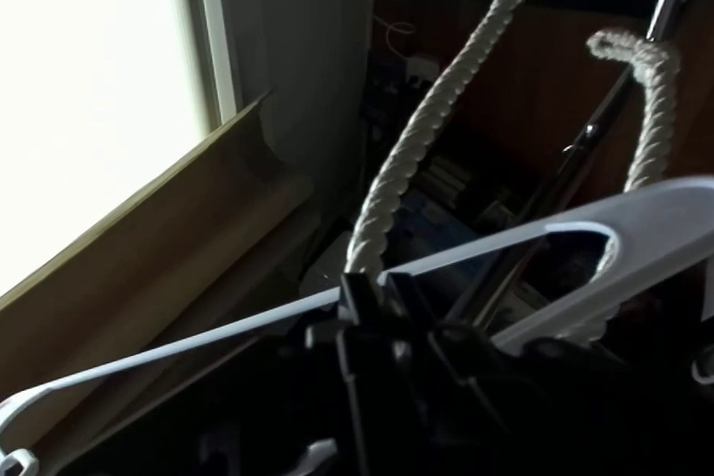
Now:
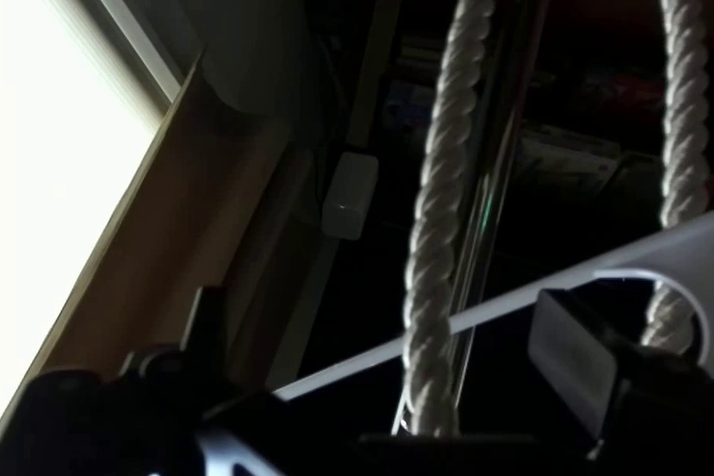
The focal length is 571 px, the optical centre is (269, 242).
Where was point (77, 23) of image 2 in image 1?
[177, 24]
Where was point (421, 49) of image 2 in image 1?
[446, 172]
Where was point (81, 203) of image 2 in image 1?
[109, 174]
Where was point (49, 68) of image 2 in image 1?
[138, 50]
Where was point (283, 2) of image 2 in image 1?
[348, 81]
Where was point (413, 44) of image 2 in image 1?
[442, 166]
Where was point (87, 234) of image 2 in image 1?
[102, 202]
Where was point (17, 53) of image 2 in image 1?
[119, 26]
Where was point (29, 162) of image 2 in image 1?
[85, 120]
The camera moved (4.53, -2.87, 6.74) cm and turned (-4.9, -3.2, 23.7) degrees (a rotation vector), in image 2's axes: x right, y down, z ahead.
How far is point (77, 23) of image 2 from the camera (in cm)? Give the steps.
In image 1: (177, 24)
Lens distortion: small
Corrected for the turn = (177, 24) rotated by (4.9, 3.2, -23.7) degrees = (115, 21)
Shift in x = 115 - 77 = 38 px
Pixels from centre = 115 - 269 = -154 px
Depth = (focal length * move right - pixels from centre * move ahead) / shift = (571 * 4.53 - (-154) * 6.74) / 38 = (2586.63 - (-1037.96)) / 38 = 3624.59 / 38 = 95.4 cm
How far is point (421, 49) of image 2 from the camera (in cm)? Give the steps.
In image 1: (446, 172)
Lens distortion: small
Corrected for the turn = (446, 172) rotated by (4.9, 3.2, -23.7) degrees = (429, 47)
Shift in x = 429 - 421 = 8 px, too small to triangulate
Depth by eye ≈ 164.5 cm
